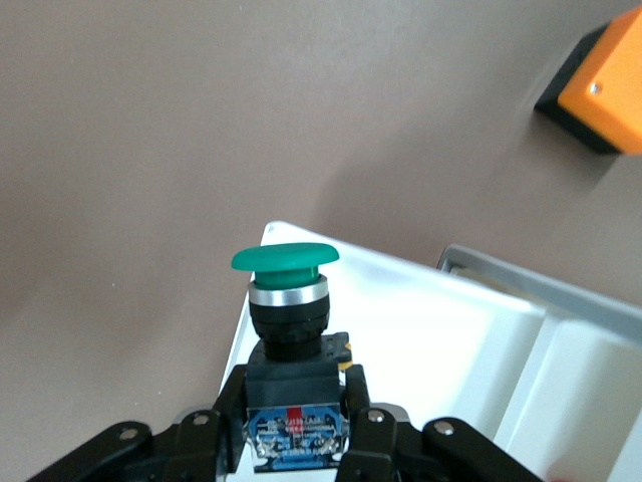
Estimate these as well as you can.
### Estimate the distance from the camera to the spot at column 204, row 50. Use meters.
0.313 meters.

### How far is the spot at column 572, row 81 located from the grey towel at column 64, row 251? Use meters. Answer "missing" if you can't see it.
missing

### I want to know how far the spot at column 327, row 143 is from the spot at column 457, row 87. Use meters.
0.119 meters.

